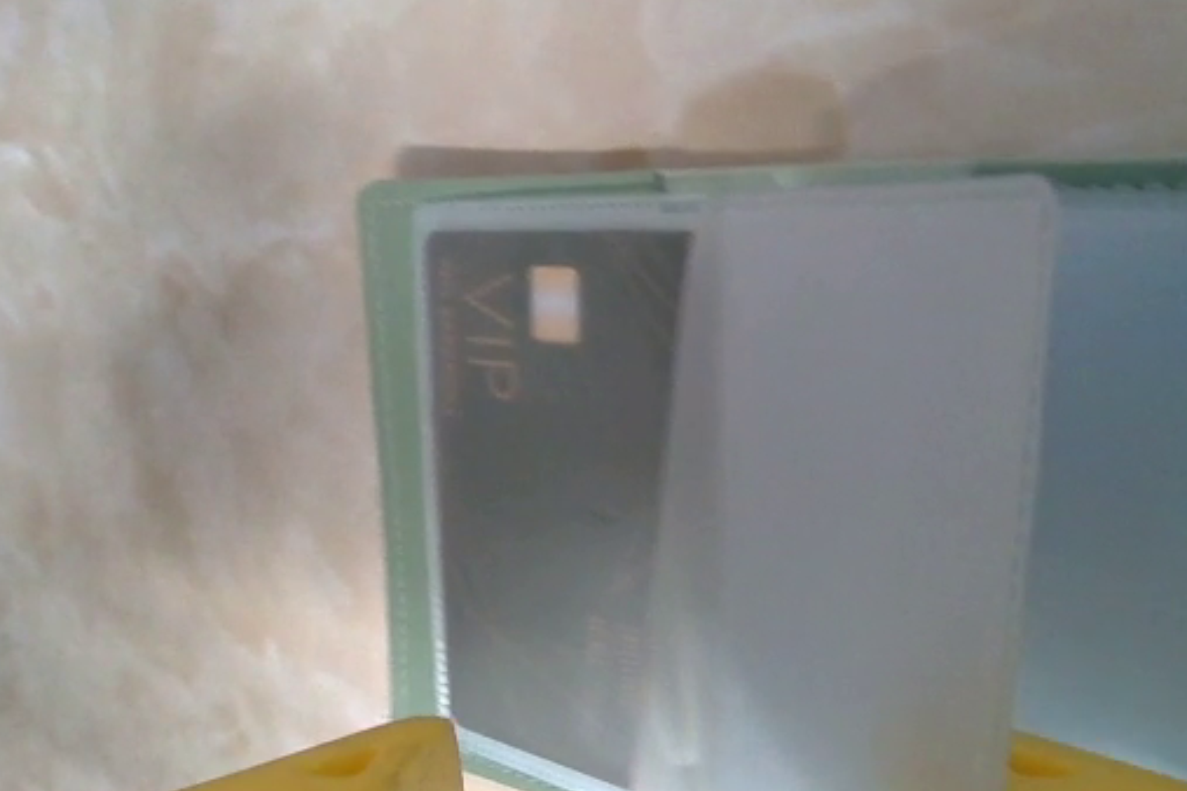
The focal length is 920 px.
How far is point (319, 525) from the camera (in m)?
0.193
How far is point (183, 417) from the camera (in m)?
0.218
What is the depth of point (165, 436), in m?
0.224
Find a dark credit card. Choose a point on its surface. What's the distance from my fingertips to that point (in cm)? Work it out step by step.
Where the fingertips would meet: pixel (690, 762), depth ≈ 9.3 cm
Dark credit card: pixel (551, 324), depth ≈ 13.5 cm
Forward = object depth - fingertip depth = 13.5 - 9.3 = 4.2 cm
Right of the fingertips ≈ -2.0 cm
Down from the fingertips ≈ -4.9 cm
Distance = sqrt(forward^2 + right^2 + down^2) = sqrt(4.2^2 + (-2.0)^2 + (-4.9)^2) = 6.8 cm
